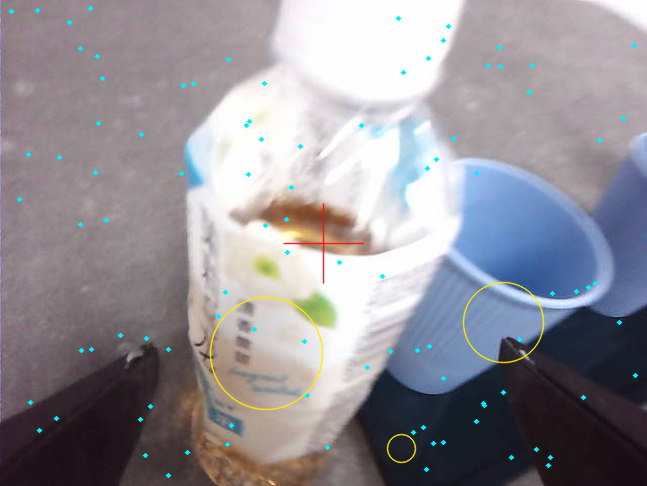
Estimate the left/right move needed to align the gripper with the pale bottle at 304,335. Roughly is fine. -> left by 7 mm
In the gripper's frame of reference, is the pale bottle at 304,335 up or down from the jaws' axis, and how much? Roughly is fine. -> up by 13 mm
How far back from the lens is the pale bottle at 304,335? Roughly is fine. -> 107 mm
